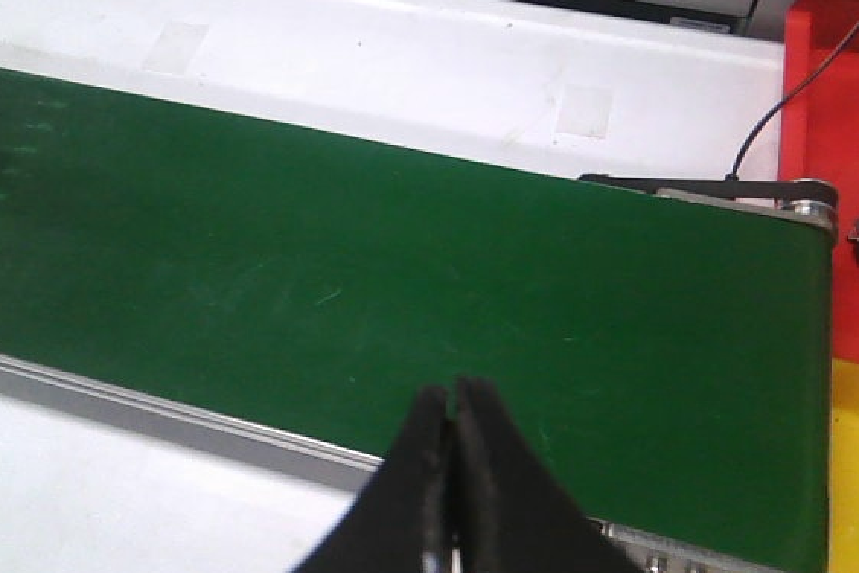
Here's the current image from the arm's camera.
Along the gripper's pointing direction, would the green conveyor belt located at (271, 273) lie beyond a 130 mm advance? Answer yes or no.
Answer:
yes
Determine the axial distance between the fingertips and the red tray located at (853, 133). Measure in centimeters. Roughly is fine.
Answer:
around 34 cm
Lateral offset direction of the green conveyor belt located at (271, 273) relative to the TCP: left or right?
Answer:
left
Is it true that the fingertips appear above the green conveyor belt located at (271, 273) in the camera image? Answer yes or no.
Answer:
no
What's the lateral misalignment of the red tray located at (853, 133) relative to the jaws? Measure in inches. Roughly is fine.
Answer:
9 in right
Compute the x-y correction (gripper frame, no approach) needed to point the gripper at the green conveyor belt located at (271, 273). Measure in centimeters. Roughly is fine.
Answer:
8 cm left, then 6 cm down
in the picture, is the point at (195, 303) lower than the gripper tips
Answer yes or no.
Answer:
no
